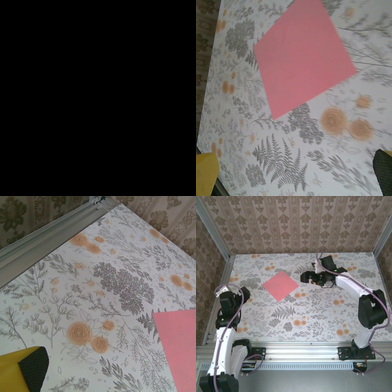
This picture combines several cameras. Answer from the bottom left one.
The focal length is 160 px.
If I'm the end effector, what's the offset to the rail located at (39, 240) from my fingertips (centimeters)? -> 18.4 cm to the left, 2.6 cm up, 29.1 cm forward
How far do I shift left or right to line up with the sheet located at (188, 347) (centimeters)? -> 14.5 cm to the right
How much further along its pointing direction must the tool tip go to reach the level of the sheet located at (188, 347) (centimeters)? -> 19.6 cm
